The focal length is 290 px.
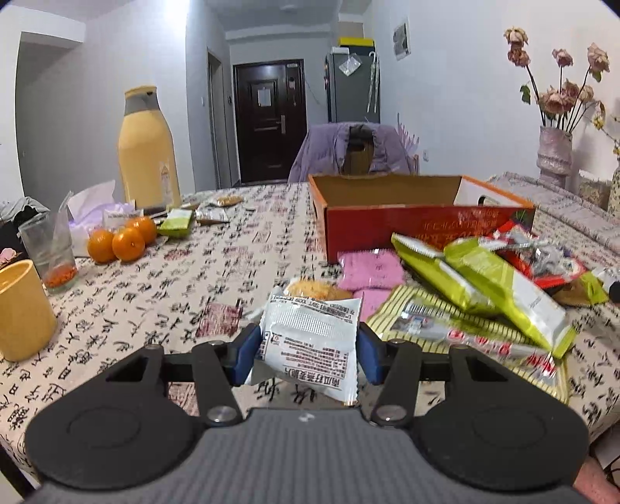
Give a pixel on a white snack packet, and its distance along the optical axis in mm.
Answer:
[310, 341], 134 mm

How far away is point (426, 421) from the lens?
0.172 ft

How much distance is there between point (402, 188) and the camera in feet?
1.748

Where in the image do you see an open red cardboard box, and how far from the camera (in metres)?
[426,225], 0.327 metres

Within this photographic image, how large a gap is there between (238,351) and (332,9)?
176.76 inches

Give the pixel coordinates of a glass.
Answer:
[50,248]

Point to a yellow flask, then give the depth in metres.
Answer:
(147, 151), 0.531 metres

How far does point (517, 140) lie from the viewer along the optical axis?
949mm

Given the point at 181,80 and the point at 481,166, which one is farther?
the point at 181,80

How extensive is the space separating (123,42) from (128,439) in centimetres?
348.9

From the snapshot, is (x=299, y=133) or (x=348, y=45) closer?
(x=348, y=45)

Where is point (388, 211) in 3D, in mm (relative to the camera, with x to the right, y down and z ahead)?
(91, -54, 316)

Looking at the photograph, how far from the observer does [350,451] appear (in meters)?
0.046

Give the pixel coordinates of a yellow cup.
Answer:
[23,310]

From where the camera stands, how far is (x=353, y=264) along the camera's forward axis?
11.57 inches

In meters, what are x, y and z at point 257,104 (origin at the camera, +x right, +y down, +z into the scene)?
(-0.828, -2.561, 4.291)

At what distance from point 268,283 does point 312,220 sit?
0.212 metres

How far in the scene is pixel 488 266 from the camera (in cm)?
23.3

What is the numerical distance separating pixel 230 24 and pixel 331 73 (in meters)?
2.124

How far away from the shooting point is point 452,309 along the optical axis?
22.5cm

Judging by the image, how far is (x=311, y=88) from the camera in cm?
421.5
